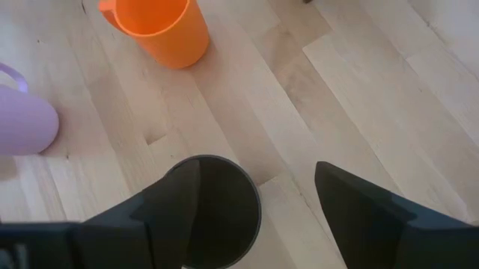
- By how much should the gripper move forward to bring its tips level with the handle at pixel column 16, row 73?
Options: 14.8 cm | 23.3 cm
- 23.3 cm
- For this image, determine the depth of the orange mug at pixel column 178, row 28.
Options: 11.8 cm | 24.3 cm | 2.8 cm | 5.8 cm
- 24.3 cm
- what's the forward distance to the lilac mug at pixel column 28, row 116 from the fingertips along the gripper's pointing direction
Options: 18.2 cm | 10.5 cm | 54.6 cm | 31.5 cm
- 18.2 cm
- Work out how far left or right the handle at pixel column 16, row 73 is from the claw.
Options: left 31.0 cm | right 31.0 cm
- left 31.0 cm
- the move, not forward, that aims the claw at the orange mug at pixel column 178, row 28?
Options: left 7.2 cm and down 7.0 cm | left 7.2 cm and up 7.0 cm | right 7.2 cm and down 7.0 cm | right 7.2 cm and up 7.0 cm
- left 7.2 cm and up 7.0 cm
